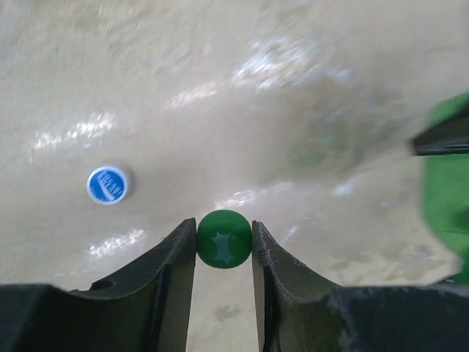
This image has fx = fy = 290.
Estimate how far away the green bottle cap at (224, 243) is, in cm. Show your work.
Actual span ~ 3.0 cm
Endpoints: (224, 210), (224, 268)
Span in the image = 268 - 210 = 58 px
Distance from the camera = focal length * actual span / span in the image = 290 * 3.0 / 58 = 15.0 cm
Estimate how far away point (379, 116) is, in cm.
26.6
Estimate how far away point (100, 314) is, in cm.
4.5
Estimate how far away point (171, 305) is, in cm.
7.9
